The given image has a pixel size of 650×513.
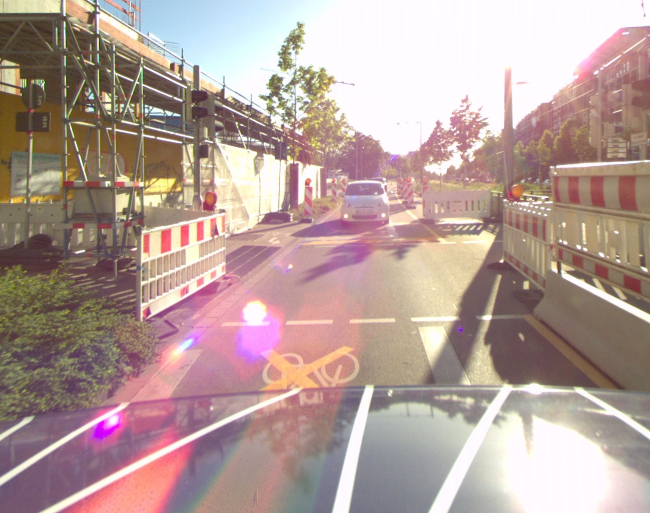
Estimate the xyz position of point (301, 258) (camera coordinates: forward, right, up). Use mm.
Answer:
(8915, -441, -16)

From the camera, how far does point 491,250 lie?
865 cm

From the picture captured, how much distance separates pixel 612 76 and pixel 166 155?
7036 centimetres

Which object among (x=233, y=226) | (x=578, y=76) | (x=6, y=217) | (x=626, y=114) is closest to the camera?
(x=626, y=114)

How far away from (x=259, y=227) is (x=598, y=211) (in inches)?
468

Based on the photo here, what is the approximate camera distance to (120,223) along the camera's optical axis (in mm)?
6805

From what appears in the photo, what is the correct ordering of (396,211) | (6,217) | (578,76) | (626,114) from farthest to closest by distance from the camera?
1. (578,76)
2. (396,211)
3. (6,217)
4. (626,114)

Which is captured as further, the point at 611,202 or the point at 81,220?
the point at 81,220

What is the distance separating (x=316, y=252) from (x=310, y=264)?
1.24 metres

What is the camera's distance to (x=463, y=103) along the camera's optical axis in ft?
69.1

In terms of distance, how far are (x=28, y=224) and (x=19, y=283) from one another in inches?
45.0

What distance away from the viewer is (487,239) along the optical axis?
33.5 ft

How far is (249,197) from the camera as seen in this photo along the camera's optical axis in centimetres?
1271

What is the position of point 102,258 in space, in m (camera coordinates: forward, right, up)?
(7.14, -3.51, 0.04)

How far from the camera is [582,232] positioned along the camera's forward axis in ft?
10.8

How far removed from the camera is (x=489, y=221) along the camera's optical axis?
1260cm

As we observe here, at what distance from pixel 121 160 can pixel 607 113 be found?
1339cm

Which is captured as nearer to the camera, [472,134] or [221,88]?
[221,88]

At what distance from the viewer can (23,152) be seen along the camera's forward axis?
822 cm

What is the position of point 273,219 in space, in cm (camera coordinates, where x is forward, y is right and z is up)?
(1458, -170, 136)

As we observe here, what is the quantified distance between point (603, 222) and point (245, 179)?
1037cm

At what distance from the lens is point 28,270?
7.05 meters
